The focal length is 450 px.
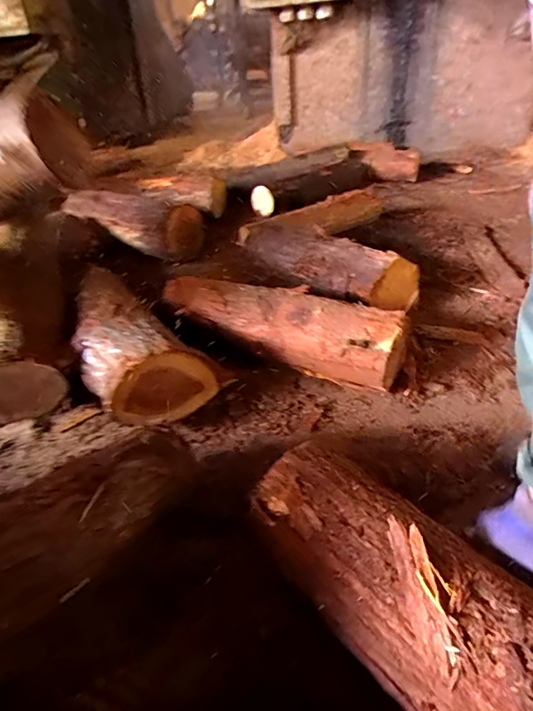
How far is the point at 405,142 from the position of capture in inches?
83.45

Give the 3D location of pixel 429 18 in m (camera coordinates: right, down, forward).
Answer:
(0.684, -1.408, 1.867)

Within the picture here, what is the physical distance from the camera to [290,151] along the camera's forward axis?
2.229 m

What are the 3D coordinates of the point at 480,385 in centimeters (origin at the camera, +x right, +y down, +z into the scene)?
(38.6, 5.3, 80.7)

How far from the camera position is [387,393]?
0.802 metres

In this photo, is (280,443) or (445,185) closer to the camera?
(280,443)

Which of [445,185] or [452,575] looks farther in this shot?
[445,185]

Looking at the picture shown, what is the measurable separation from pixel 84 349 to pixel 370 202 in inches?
41.35

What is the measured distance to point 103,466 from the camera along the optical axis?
0.495 m

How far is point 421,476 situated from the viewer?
0.650m

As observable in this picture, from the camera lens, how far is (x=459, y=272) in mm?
1147

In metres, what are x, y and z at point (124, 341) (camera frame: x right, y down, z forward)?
(-0.235, -0.023, 0.738)

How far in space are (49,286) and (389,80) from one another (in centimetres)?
179.0

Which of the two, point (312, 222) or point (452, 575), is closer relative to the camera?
point (452, 575)

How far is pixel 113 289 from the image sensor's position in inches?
35.81

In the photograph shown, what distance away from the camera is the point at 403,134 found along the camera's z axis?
2104 mm

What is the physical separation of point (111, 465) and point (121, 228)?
1022 millimetres

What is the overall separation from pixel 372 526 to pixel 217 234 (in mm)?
1261

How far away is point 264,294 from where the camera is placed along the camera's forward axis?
850mm

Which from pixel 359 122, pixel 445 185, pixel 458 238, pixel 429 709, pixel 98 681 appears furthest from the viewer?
pixel 359 122

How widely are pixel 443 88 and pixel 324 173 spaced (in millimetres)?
831

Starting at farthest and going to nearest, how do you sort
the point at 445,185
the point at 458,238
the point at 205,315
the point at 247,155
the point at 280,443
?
the point at 247,155 → the point at 445,185 → the point at 458,238 → the point at 205,315 → the point at 280,443

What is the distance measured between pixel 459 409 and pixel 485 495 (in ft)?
0.594
